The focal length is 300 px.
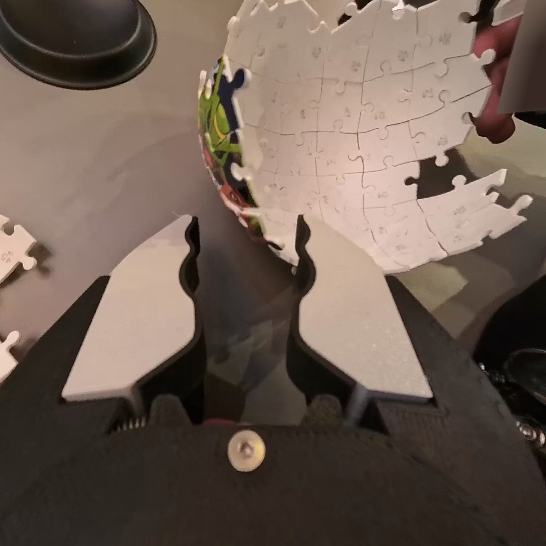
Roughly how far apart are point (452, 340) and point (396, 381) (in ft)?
0.066

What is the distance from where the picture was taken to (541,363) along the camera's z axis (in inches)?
7.79

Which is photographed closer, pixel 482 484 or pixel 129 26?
pixel 482 484

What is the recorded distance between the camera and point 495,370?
0.205m

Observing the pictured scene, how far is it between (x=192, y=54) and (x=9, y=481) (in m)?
0.225

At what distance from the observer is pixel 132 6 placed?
6.33 inches

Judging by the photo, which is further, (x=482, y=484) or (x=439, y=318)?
(x=439, y=318)

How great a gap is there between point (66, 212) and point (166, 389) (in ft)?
0.401

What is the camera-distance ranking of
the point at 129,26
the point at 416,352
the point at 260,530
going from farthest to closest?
the point at 129,26 → the point at 416,352 → the point at 260,530

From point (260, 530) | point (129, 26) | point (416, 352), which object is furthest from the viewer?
point (129, 26)

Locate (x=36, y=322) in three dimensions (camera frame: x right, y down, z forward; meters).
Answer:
(-0.107, 0.021, 0.130)

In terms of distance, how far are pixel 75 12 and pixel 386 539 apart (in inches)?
9.74

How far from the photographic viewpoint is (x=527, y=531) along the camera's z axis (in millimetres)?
52

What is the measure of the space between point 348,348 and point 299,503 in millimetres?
33

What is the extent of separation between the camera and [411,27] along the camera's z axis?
12.5 cm

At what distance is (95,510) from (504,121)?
241 millimetres

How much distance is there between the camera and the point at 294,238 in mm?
132

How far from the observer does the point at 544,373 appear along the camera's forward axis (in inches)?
7.68

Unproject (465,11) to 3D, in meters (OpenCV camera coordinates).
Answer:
(0.077, -0.107, 0.118)

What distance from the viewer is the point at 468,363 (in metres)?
0.074

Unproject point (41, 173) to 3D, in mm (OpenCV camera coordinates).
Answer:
(-120, -52, 140)

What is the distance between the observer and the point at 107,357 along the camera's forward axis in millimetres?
67

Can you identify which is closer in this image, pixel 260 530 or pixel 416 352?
pixel 260 530
